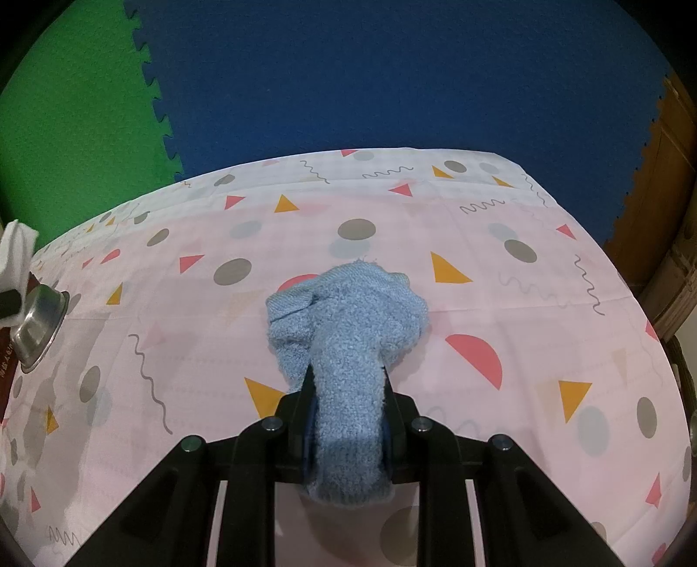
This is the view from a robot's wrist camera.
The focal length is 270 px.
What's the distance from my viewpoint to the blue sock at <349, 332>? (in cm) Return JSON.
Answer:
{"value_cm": 9.8}
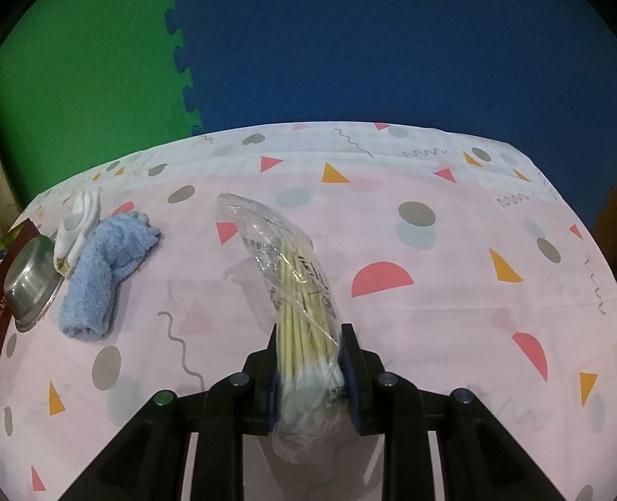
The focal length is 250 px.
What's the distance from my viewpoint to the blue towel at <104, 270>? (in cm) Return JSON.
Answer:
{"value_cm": 13.5}
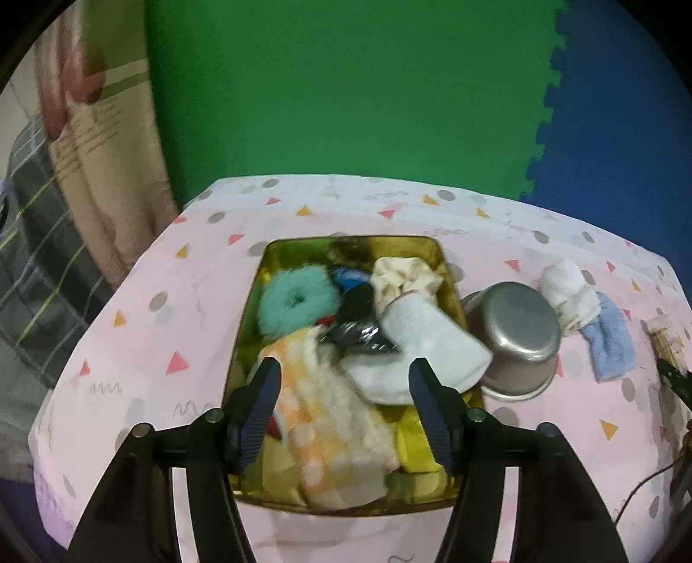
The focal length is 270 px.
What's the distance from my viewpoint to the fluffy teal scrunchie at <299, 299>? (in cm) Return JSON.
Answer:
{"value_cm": 25.0}
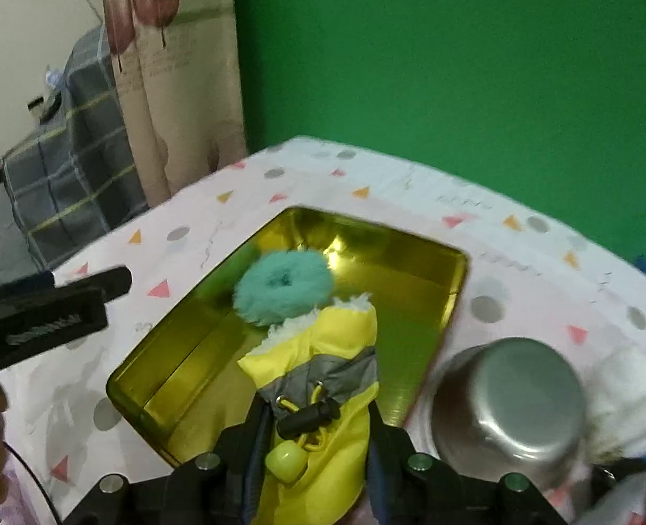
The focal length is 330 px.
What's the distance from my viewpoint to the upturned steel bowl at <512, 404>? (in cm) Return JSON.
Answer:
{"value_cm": 15.0}
